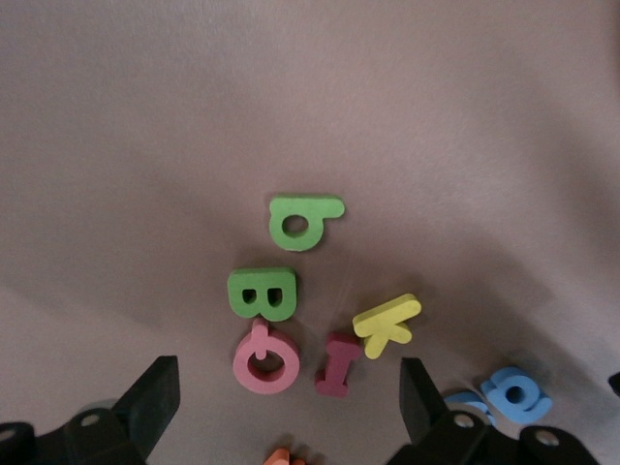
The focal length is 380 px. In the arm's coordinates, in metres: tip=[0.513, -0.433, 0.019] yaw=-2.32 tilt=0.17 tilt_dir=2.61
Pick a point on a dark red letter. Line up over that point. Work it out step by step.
Dark red letter: at (337, 363)
Where the gripper would land: (290, 355)
Gap right in the image ~ 0.023 m
Gap up in the image ~ -0.006 m
Image right, in the arm's axes = (cos(yaw), sin(yaw)) = (cos(-2.32), sin(-2.32)) = (-0.681, -0.732)
Image up, in the arm's axes = (-sin(yaw), cos(yaw)) = (0.732, -0.681)
Move = gap right * image right + gap up * image up = 0.023 * (-0.681, -0.732) + (-0.006) * (0.732, -0.681) = (-0.020, -0.013) m
Goal = tip + move = (0.513, -0.433) + (-0.020, -0.013) = (0.493, -0.446) m
Distance to move = sqrt((-0.020)**2 + (-0.013)**2) = 0.024 m
Lined up already (within 0.02 m)? 0.024 >= 0.02, so no
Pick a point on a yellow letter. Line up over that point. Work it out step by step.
Yellow letter: at (386, 325)
Where the gripper would land: (290, 355)
Gap right in the image ~ 0.047 m
Gap up in the image ~ 0.015 m
Image right, in the arm's axes = (cos(yaw), sin(yaw)) = (cos(-2.32), sin(-2.32)) = (-0.681, -0.732)
Image up, in the arm's axes = (-sin(yaw), cos(yaw)) = (0.732, -0.681)
Move = gap right * image right + gap up * image up = 0.047 * (-0.681, -0.732) + 0.015 * (0.732, -0.681) = (-0.021, -0.045) m
Goal = tip + move = (0.513, -0.433) + (-0.021, -0.045) = (0.492, -0.478) m
Distance to move = sqrt((-0.021)**2 + (-0.045)**2) = 0.050 m
Lined up already (within 0.02 m)? 0.050 >= 0.02, so no
